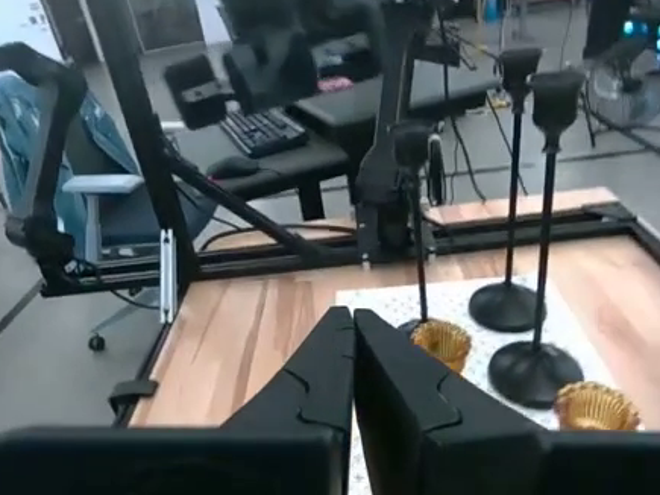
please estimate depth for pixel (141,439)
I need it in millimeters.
approx. 34mm
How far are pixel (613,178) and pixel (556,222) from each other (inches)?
approx. 101.0in
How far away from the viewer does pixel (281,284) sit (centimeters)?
approx. 82.5cm
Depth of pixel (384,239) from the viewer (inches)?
approx. 32.8in
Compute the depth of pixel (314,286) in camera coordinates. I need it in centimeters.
approx. 80.5cm
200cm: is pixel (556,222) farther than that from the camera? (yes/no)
no
